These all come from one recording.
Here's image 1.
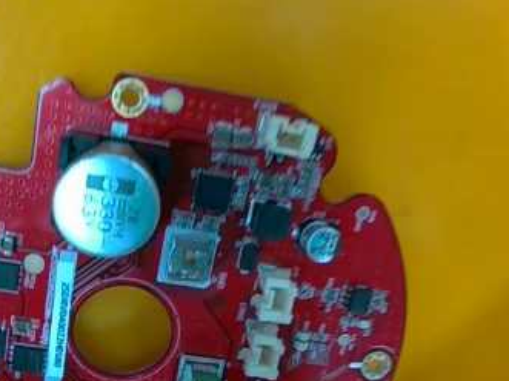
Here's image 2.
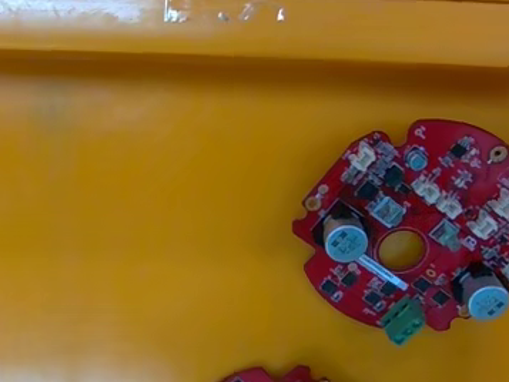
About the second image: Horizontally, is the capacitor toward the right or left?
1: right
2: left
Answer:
1
